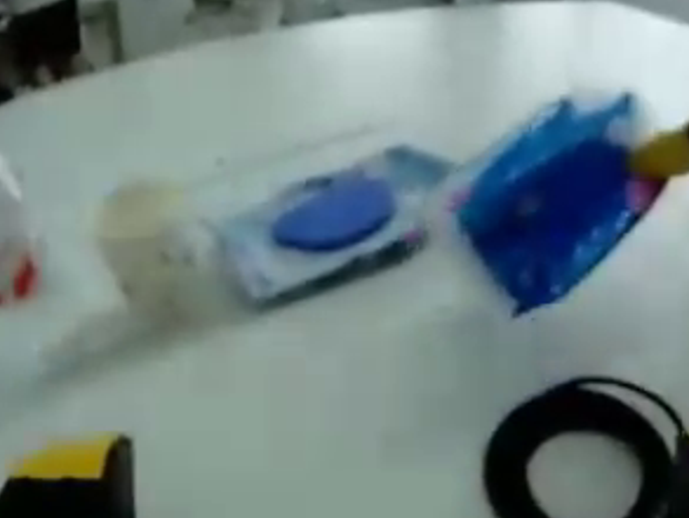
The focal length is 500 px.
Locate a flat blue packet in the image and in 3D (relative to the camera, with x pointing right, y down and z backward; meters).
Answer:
(323, 215), at (-0.017, -0.034, -0.397)

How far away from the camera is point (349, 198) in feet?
1.36

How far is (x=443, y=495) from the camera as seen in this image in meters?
0.22

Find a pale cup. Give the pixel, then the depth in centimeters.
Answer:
(151, 243), 28.4 centimeters

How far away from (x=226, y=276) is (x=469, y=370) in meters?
0.19

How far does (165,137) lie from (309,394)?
42.4cm

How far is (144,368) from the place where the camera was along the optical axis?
0.962 feet

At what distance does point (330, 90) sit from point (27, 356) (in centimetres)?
53.5

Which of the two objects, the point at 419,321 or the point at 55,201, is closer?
the point at 419,321

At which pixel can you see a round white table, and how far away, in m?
(335,455), 0.244 m

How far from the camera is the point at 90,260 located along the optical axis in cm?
38.4

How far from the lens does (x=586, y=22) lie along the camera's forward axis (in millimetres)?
1224

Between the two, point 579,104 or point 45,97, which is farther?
point 45,97

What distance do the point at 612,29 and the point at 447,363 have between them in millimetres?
1307

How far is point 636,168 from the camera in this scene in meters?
0.24

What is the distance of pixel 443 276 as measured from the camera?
354mm

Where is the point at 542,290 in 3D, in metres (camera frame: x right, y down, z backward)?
(0.097, 0.016, -0.233)

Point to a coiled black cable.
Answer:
(579, 483)

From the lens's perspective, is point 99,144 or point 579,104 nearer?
point 579,104

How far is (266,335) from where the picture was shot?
0.31 m

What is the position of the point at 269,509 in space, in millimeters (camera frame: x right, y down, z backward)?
(-39, 121, -220)
